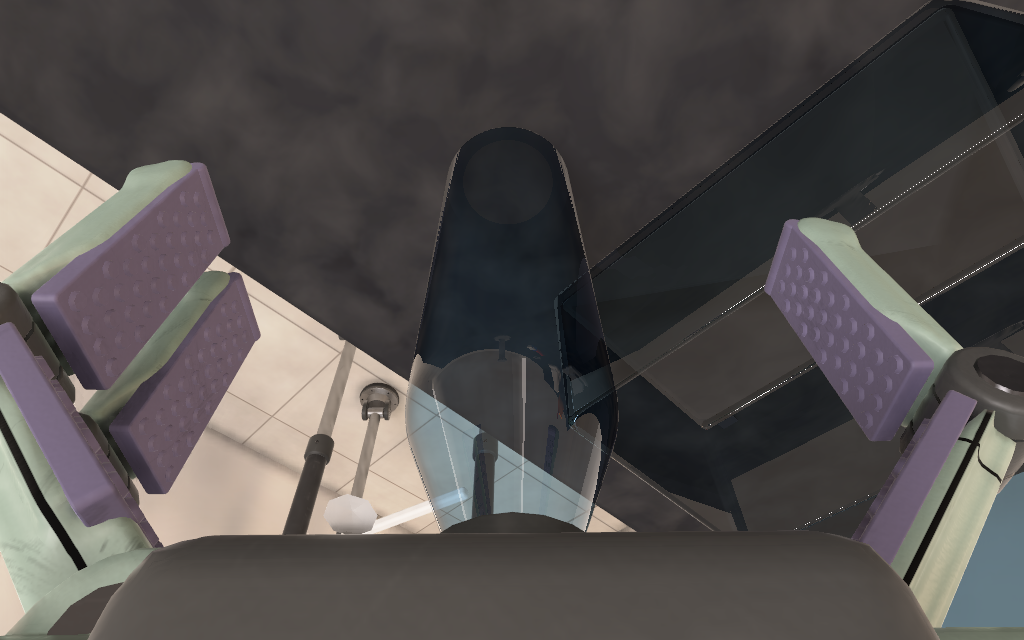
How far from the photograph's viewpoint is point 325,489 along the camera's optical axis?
1691 millimetres

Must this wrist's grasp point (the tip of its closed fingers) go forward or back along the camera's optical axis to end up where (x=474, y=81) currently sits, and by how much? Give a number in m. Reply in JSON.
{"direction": "forward", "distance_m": 0.173}

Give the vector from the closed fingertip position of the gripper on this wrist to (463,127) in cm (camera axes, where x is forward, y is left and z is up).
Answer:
(18.7, 2.5, 9.0)

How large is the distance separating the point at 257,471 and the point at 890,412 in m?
1.69

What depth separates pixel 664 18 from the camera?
0.944ft

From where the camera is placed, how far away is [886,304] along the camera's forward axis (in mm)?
100

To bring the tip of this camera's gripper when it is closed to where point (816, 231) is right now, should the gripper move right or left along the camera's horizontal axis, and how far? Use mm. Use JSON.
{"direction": "right", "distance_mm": 64}

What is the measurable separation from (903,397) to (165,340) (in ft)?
0.43

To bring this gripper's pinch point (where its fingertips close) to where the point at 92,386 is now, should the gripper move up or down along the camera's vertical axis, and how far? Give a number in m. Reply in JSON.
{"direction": "down", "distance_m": 0.025}

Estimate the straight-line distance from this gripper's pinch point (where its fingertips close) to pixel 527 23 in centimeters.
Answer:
20.5

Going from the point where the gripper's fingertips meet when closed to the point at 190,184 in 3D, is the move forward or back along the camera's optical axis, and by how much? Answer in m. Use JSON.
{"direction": "back", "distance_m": 0.019}

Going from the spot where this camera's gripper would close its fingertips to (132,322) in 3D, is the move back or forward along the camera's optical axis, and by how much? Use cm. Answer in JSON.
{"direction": "back", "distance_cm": 3.6}

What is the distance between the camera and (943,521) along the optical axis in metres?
0.07

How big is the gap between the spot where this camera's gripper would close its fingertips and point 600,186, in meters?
0.22

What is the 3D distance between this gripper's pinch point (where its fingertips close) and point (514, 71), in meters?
0.20

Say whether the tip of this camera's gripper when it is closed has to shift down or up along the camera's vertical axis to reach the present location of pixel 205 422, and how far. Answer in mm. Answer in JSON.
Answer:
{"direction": "down", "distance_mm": 36}

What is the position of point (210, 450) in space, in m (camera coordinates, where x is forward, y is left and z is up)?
(1.503, 0.774, -0.335)

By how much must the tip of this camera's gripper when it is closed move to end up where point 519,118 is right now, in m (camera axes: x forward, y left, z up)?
(0.184, -0.005, 0.094)

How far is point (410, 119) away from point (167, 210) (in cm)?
22.9

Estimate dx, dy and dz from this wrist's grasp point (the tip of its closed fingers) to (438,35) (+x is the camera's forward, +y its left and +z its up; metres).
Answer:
(0.159, 0.035, 0.127)
